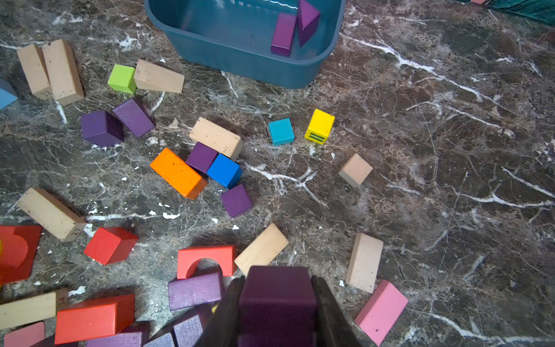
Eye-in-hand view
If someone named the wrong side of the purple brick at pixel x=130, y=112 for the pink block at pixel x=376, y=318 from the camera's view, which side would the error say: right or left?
Left
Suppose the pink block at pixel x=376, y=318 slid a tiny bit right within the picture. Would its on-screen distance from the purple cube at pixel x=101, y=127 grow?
Yes
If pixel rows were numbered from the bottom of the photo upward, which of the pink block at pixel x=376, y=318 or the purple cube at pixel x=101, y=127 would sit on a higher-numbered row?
The purple cube
